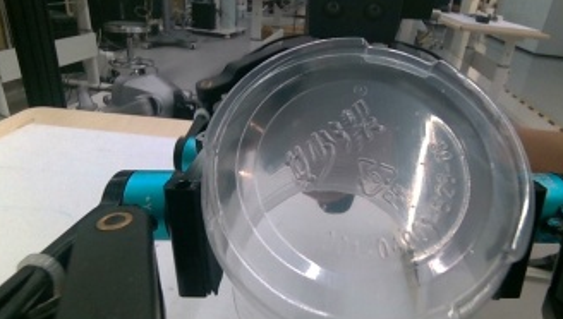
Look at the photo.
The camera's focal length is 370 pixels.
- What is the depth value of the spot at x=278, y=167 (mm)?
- about 86 mm
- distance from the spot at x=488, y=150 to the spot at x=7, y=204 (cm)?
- about 44.1 cm
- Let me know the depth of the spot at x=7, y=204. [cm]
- about 38.4 cm
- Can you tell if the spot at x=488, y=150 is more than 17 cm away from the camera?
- no
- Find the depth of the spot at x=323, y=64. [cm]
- about 8.6 cm
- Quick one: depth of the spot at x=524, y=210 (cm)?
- about 7.7 cm
